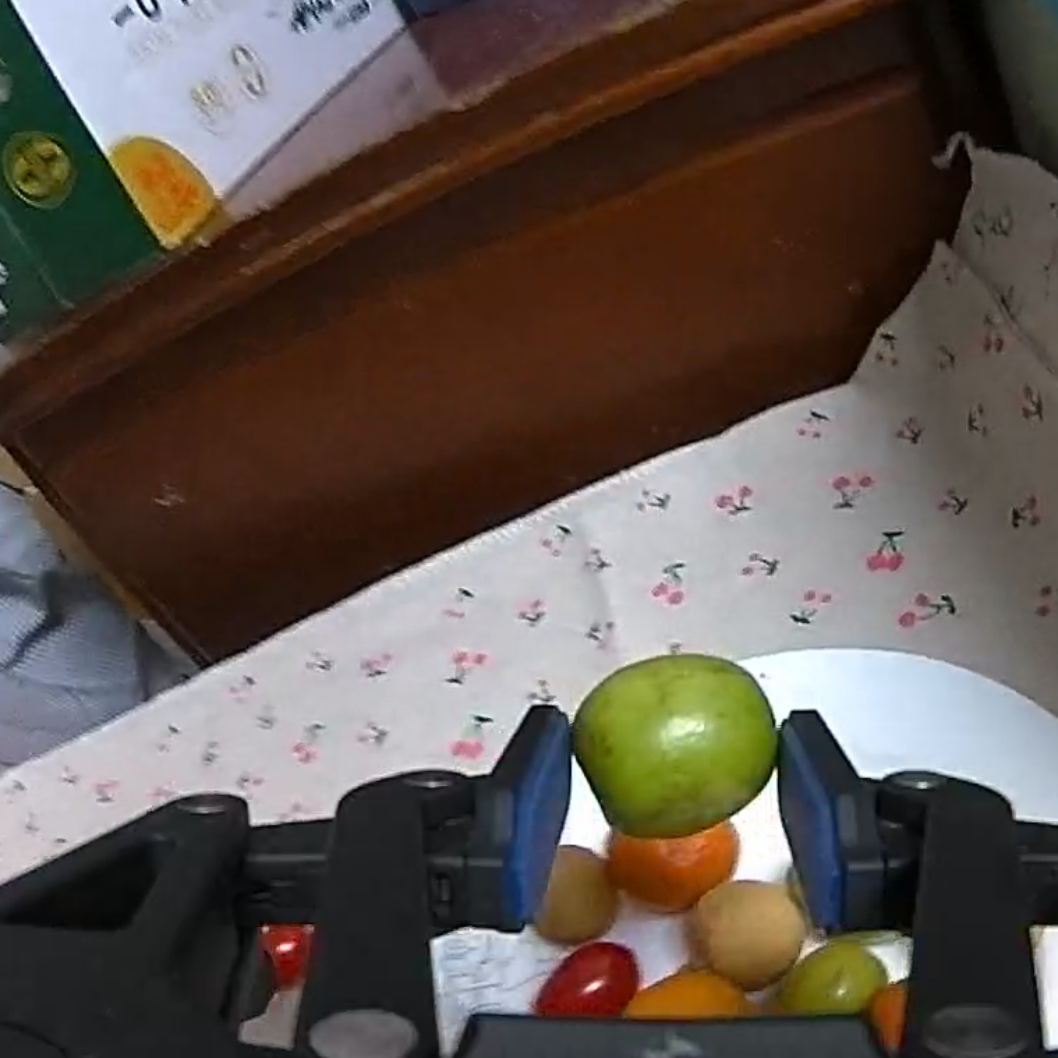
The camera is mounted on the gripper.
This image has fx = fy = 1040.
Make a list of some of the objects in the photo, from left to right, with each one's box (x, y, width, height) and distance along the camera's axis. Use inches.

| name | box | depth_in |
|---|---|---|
| red small fruit | [532, 941, 108, 77] | 9.3 |
| light brown round fruit | [534, 845, 85, 101] | 9.9 |
| orange fruit | [606, 822, 134, 90] | 9.8 |
| orange fruit | [623, 967, 128, 53] | 8.5 |
| light brown round fruit | [687, 881, 120, 110] | 8.9 |

